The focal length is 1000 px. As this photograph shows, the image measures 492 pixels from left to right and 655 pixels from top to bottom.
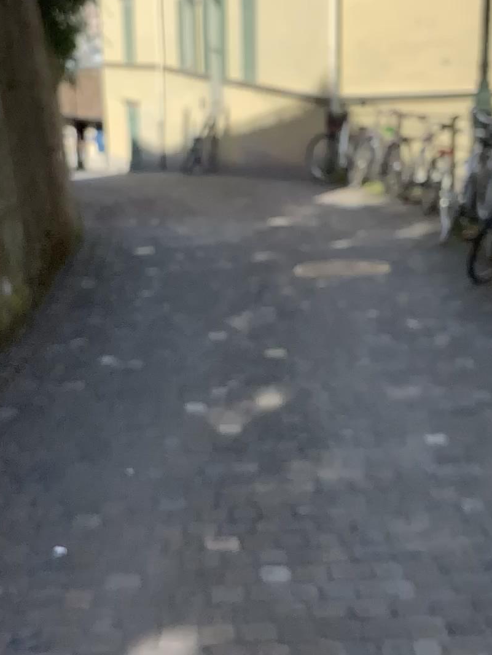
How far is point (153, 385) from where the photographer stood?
463 cm

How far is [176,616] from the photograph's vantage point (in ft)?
8.61

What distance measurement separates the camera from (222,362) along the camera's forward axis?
4.95 meters

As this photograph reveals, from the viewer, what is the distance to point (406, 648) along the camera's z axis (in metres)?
2.43

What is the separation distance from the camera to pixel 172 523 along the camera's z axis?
10.4 ft

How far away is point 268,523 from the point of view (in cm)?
314

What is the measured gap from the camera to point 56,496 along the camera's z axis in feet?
11.2

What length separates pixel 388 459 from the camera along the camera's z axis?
360 centimetres
